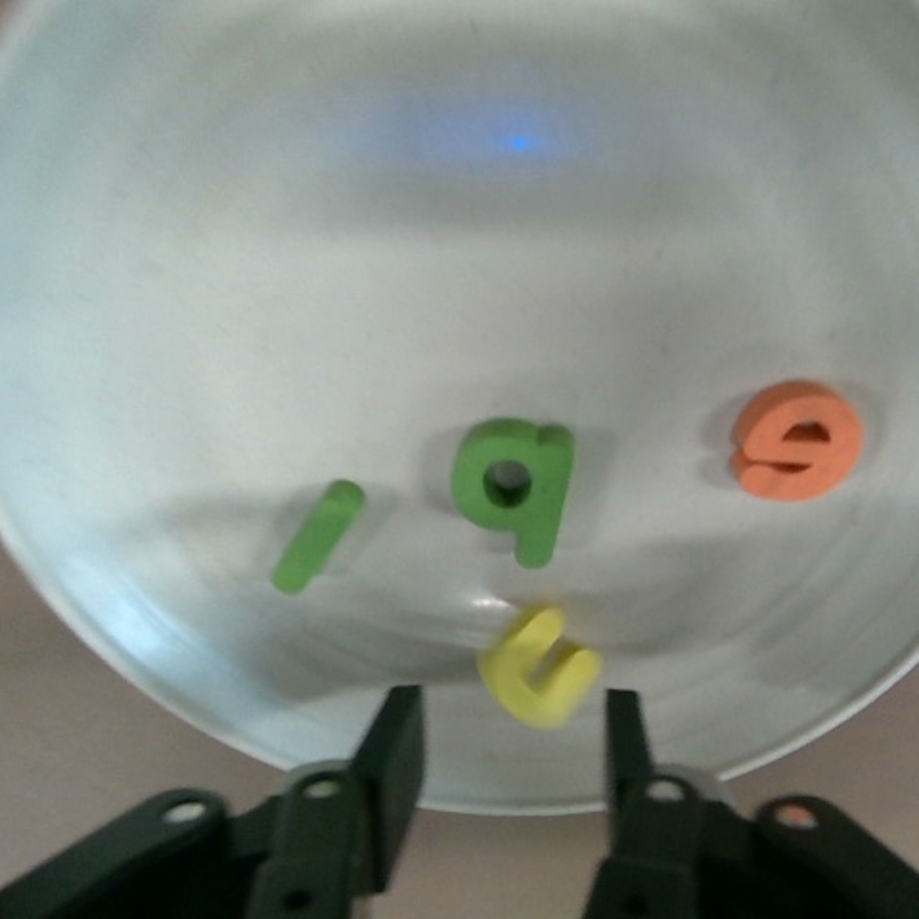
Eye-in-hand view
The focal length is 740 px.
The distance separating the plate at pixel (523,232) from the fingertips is 4.2 inches.
